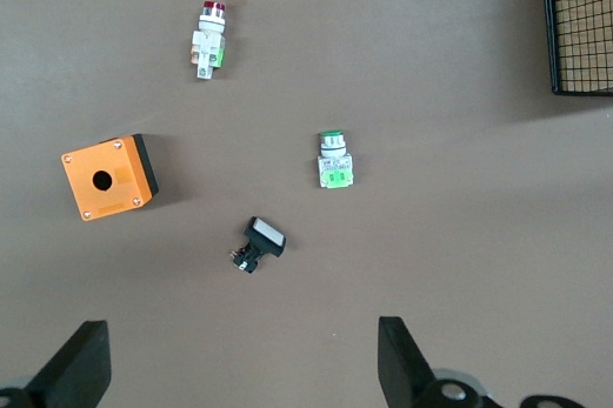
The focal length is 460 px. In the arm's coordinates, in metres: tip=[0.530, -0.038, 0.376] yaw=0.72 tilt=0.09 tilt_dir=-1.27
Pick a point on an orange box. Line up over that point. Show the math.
Orange box: pixel (111, 175)
Spot straight below the gripper: (278, 155)
Gap right in the picture: about -0.177 m
Gap up in the picture: about -0.008 m
Picture right, in the arm's axes = (cos(yaw), sin(yaw)) = (cos(0.72), sin(0.72)) = (0.752, 0.659)
Picture up, in the arm's axes = (-sin(yaw), cos(yaw)) = (-0.659, 0.752)
Move = gap right * picture right + gap up * picture up = -0.177 * (0.752, 0.659) + (-0.008) * (-0.659, 0.752) = (-0.128, -0.123) m
Target = tip + move = (0.530, -0.038) + (-0.128, -0.123) = (0.402, -0.161) m
Length of the move = sqrt((-0.128)^2 + (-0.123)^2) = 0.178 m
Lined up already (within 0.02 m)? 0.178 >= 0.02, so no
